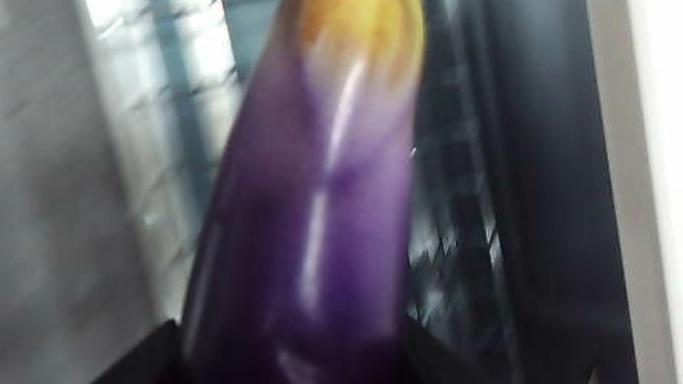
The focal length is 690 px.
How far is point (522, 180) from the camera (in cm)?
34.5
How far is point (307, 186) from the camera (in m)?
0.089
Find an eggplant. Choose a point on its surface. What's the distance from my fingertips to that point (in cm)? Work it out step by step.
Where the fingertips would meet: at (287, 339), depth ≈ 12.3 cm
Eggplant: at (295, 305), depth ≈ 8.7 cm
Forward = object depth - fingertip depth = 8.7 - 12.3 = -3.6 cm
Right of the fingertips ≈ 0.1 cm
Down from the fingertips ≈ -1.3 cm
Distance = √(forward² + right² + down²) = √((-3.6)² + 0.1² + (-1.3)²) = 3.8 cm
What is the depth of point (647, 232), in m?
0.158
